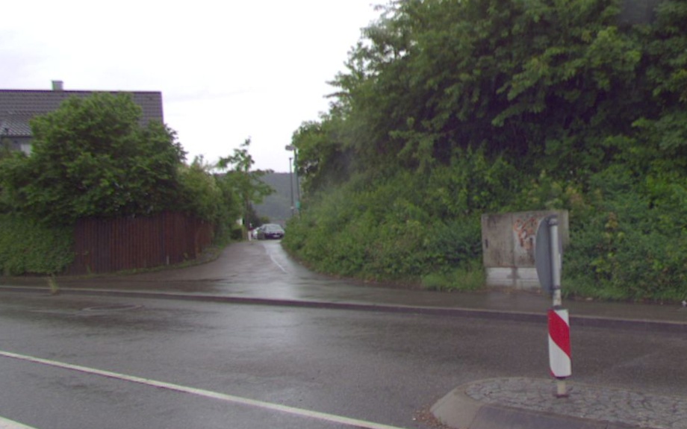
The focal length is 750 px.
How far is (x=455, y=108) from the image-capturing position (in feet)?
57.1

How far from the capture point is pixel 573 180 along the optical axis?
53.7 ft

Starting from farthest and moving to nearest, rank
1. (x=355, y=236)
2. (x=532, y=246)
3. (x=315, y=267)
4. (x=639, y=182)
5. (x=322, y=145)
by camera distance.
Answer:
1. (x=322, y=145)
2. (x=315, y=267)
3. (x=355, y=236)
4. (x=639, y=182)
5. (x=532, y=246)

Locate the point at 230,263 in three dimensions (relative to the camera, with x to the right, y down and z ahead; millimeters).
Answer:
(-3703, 1613, 25718)

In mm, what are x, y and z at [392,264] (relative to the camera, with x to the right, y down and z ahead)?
(1156, 1121, 17174)

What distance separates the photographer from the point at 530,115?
60.6 feet

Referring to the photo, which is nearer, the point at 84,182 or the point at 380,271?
the point at 380,271

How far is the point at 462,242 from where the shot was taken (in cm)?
1595

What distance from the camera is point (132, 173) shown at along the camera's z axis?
23409 mm

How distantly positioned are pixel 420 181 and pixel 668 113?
287 inches

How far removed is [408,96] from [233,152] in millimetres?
29785

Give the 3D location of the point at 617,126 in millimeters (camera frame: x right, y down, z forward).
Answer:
(6453, -2027, 16886)

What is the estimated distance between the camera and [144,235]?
24.3 metres

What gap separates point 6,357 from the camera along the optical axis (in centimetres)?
984

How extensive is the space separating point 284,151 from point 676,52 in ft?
57.2

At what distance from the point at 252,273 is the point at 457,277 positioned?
8.13 m

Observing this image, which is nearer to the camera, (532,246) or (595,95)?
(532,246)

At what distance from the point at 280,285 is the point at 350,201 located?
5.42m

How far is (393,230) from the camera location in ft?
59.3

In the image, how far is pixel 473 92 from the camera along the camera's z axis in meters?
17.2

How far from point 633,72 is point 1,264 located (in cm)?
2025

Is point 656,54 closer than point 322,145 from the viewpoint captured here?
Yes

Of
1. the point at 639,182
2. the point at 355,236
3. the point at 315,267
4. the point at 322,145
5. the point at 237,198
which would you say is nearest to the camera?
the point at 639,182
